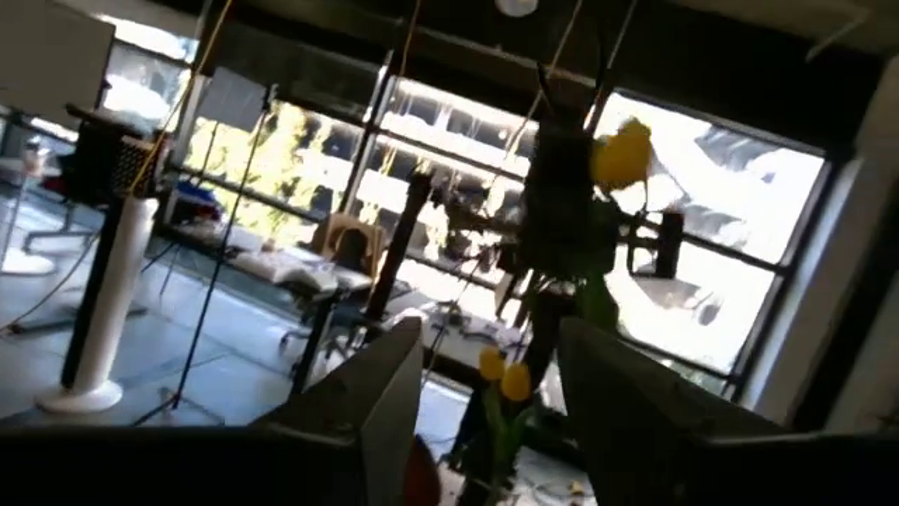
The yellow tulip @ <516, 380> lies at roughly 63.1 cm from the camera.
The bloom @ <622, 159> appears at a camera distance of 34.3 cm.
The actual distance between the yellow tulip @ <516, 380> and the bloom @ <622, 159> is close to 38.0 cm.
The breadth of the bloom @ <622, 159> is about 4.2 cm.
